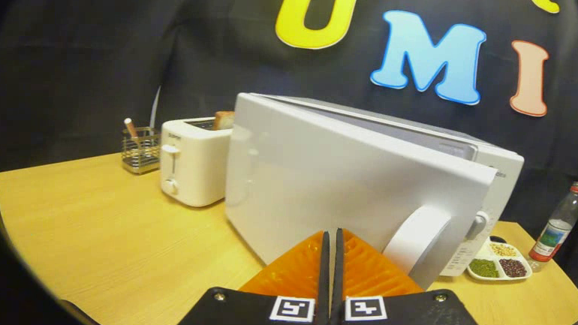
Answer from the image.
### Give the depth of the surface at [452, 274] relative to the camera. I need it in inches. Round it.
10 inches

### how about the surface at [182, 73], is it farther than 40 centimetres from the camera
Yes

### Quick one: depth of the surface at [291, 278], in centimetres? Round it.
10 centimetres

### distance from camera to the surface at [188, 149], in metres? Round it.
0.40 metres

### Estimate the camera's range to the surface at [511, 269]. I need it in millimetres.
246 millimetres

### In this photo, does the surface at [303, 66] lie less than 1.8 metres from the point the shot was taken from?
Yes

